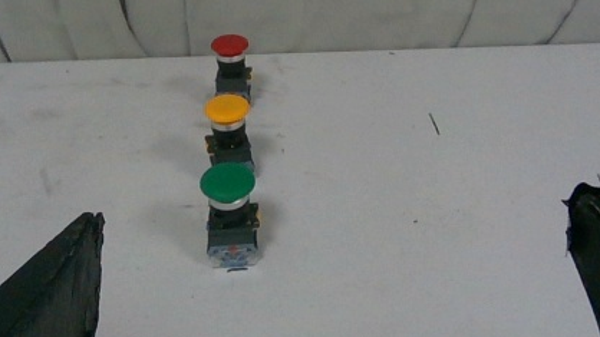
gripper tip distance to the yellow button = 15 inches
